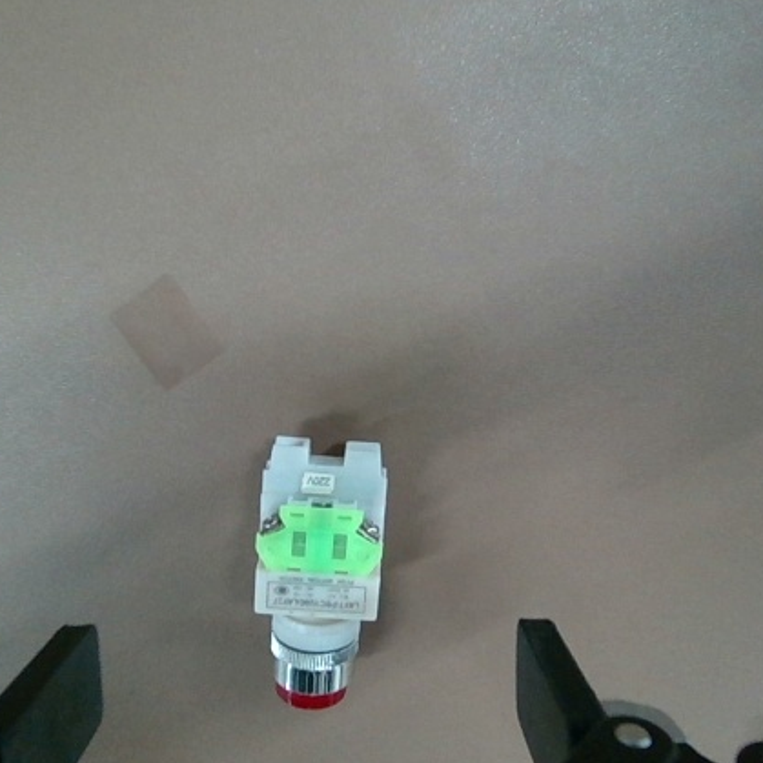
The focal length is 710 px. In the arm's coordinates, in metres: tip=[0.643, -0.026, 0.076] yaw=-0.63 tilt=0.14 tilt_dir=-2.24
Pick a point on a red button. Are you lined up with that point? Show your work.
Red button: pixel (317, 563)
Going straight down, the gripper lands at: (321, 561)
Gap right in the image: about -0.001 m
Gap up in the image: about -0.001 m
Image right, in the arm's axes = (cos(yaw), sin(yaw)) = (cos(-0.63), sin(-0.63)) = (0.808, -0.589)
Image up, in the arm's axes = (-sin(yaw), cos(yaw)) = (0.589, 0.808)
Move = gap right * image right + gap up * image up = -0.001 * (0.808, -0.589) + (-0.001) * (0.589, 0.808) = (-0.001, 0.000) m
New position = tip + move = (0.643, -0.026) + (-0.001, 0.000) = (0.642, -0.026) m
Distance to move = sqrt((-0.001)^2 + 0.000^2) = 0.001 m
Lined up (within 0.02 m)? 0.001 < 0.02, so yes
